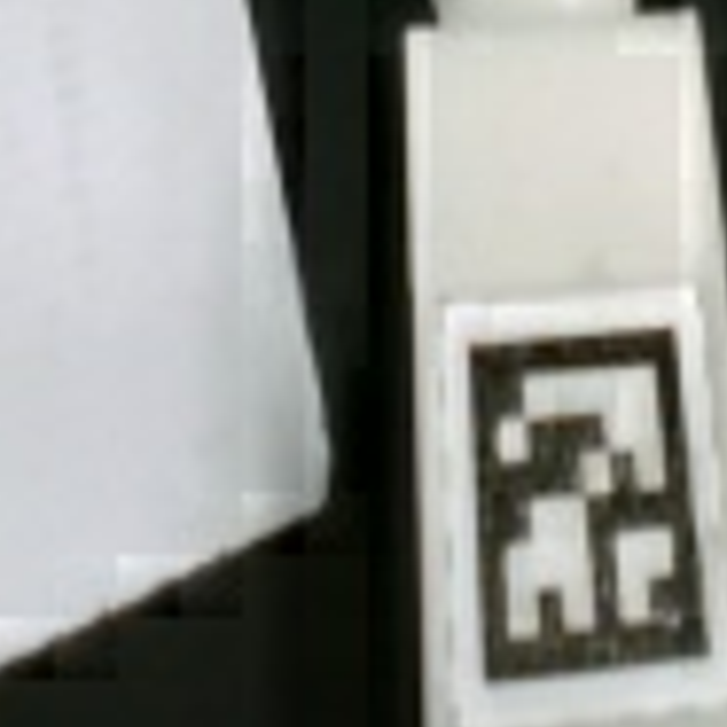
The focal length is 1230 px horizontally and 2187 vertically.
How far away from the viewer does pixel <684, 613> sit? I need it in inches. Format: JSON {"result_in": 4.1}
Find the distance between pixel <277, 629> and the camera. I need it in inches. Format: JSON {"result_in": 5.5}
In three-dimensional space, how far apart are pixel <684, 613> and pixel <183, 222>? I need it in inches. Format: JSON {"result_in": 3.0}
What's the z-distance of pixel <519, 222> from the camera? I need it in inches. Format: JSON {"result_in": 4.7}
